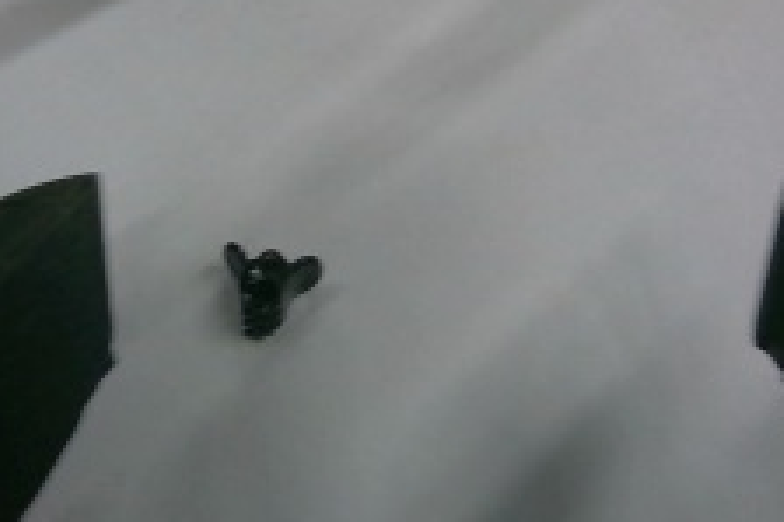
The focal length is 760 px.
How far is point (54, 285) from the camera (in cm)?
8.1
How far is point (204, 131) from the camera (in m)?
0.150
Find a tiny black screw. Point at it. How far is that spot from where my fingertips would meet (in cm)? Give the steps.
Where the fingertips would meet: at (428, 236), depth ≈ 11.4 cm
Tiny black screw: at (267, 282), depth ≈ 12.4 cm
Ahead = object depth − fingertip depth = 12.4 − 11.4 = 1.0 cm
Right of the fingertips ≈ -2.5 cm
Down from the fingertips ≈ 0.8 cm
Distance = √(ahead² + right² + down²) = √(1.0² + (-2.5)² + 0.8²) = 2.8 cm
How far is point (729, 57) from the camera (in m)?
0.168
